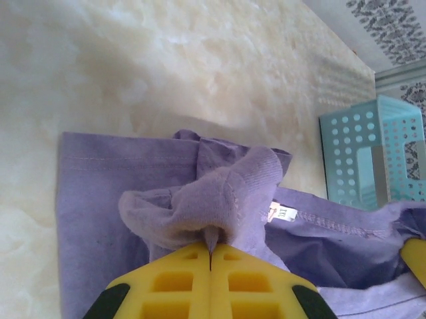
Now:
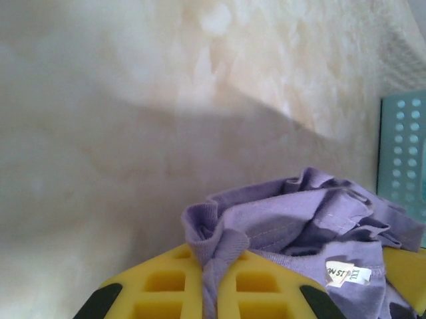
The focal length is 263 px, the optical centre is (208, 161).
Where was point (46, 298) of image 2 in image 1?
out of view
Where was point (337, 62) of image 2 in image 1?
[263, 97]
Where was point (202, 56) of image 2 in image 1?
[124, 122]
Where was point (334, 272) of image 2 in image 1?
hidden
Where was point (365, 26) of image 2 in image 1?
[289, 62]
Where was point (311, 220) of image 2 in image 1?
hidden
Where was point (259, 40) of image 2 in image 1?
[177, 98]
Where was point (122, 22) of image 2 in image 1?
[51, 113]
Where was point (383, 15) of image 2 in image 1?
[308, 48]
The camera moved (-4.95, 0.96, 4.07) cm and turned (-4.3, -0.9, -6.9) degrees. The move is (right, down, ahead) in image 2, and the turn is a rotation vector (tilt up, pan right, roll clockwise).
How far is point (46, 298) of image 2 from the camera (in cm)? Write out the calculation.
In image 1: out of view, so can't triangulate
Depth ≈ 10.0 cm
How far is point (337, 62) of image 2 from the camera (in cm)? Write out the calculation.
In image 1: (263, 97)
Lens distortion: small
Corrected for the turn = (263, 97) rotated by (4.3, 0.9, 6.9) degrees = (277, 83)
Parallax in x = 277 - 337 = -60 px
Pixels from centre = 277 - 208 = 69 px
Depth = (focal length × move right - pixels from centre × move ahead) / parallax = (263 × (-4.95) - 69 × 4.07) / (-60) = (-1301.85 - 280.83) / (-60) = -1582.68 / (-60) = 26.4 cm
